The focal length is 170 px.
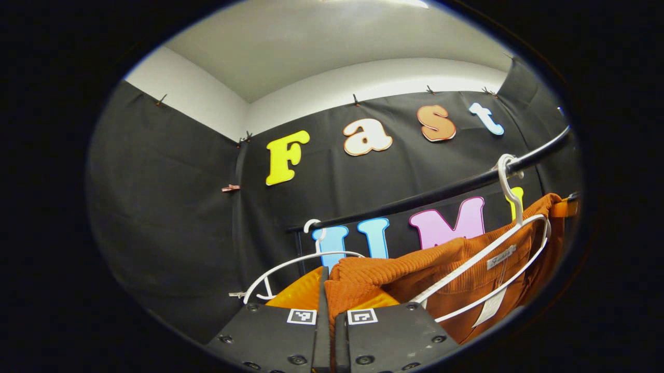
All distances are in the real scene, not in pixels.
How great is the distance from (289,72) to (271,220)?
182.4 centimetres

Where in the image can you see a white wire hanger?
(475, 260)

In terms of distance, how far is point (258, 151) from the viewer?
3.270ft

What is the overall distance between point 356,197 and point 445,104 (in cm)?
79.4

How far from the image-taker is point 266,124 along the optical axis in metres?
1.500

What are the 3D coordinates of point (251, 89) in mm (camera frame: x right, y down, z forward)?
(-983, -1384, 1505)

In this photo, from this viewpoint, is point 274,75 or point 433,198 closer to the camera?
point 433,198

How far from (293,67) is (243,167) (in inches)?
57.04

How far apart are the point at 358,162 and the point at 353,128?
23.0 cm

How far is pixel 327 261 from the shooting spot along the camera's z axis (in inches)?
24.99

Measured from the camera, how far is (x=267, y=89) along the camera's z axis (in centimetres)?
158.7

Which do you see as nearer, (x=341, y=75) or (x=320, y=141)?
(x=320, y=141)

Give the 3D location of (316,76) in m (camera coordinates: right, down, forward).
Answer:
(-0.180, -1.532, 1.541)

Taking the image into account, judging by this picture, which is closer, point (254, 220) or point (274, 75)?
point (254, 220)

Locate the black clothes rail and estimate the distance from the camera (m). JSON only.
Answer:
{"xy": [467, 184], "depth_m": 0.146}

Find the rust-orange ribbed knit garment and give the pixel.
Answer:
(415, 269)

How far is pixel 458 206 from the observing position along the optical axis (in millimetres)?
529

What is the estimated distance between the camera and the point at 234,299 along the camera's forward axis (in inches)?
23.84

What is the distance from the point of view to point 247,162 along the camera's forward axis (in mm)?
996

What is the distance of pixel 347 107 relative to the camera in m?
0.884
